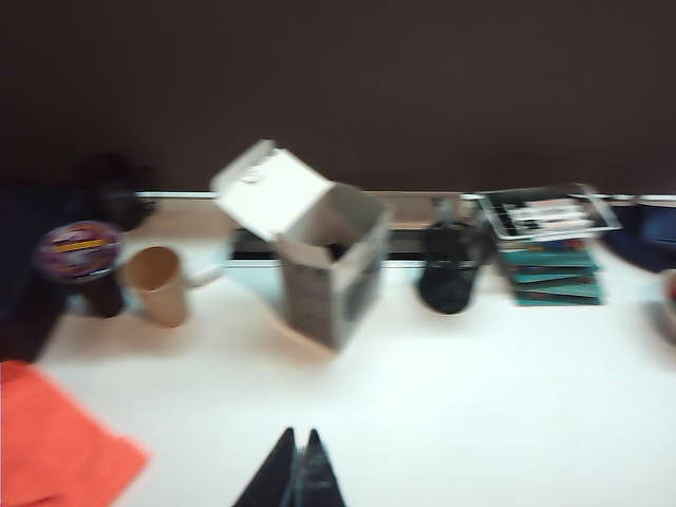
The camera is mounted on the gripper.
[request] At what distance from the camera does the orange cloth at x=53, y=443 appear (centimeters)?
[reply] roughly 53.0 cm
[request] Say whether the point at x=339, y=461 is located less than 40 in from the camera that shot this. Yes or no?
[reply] yes
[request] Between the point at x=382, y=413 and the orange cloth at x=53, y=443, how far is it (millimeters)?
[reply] roughly 369 mm
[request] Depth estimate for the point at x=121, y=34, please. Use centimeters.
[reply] roughly 59.2 cm
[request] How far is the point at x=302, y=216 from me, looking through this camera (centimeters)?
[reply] roughly 56.1 cm
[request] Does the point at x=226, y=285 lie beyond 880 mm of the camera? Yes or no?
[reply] no
